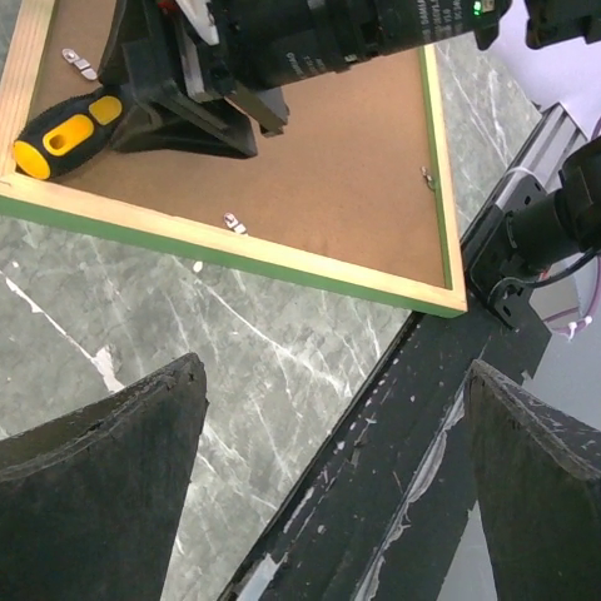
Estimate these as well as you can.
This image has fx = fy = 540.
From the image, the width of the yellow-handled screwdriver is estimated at 3 cm.
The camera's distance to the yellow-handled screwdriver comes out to 27 cm.
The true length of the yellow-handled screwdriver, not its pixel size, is 6 cm.
